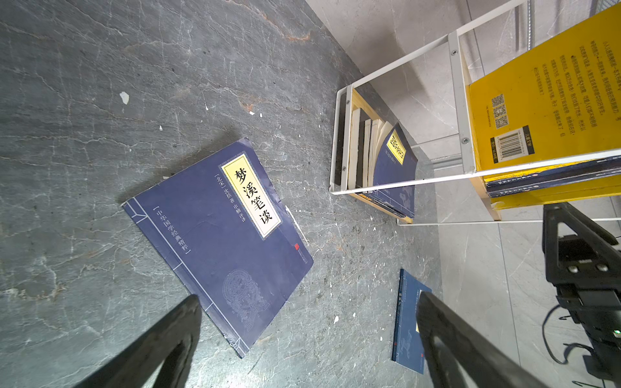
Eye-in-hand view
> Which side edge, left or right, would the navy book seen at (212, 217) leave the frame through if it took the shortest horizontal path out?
Left
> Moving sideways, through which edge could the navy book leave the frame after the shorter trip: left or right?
Left
